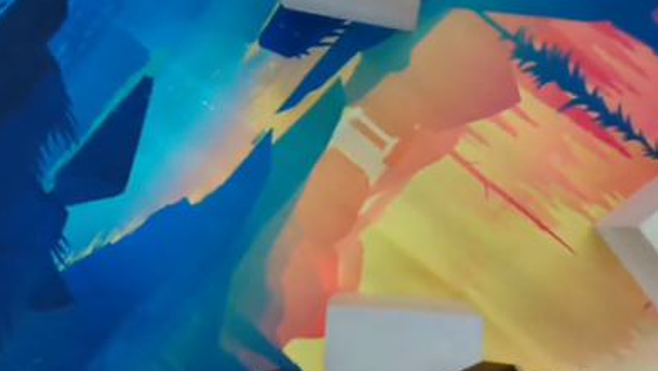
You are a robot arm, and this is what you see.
From the lens, point (66, 351) is about 34.7cm away.
Measured from the camera, point (579, 2) is 34.0cm away.
The straight-line distance between point (210, 159) and point (579, 2) is 18.2cm.
Point (446, 17) lies at roughly 34.4cm from the camera.
The range from the camera to point (210, 159) is 34.8cm.
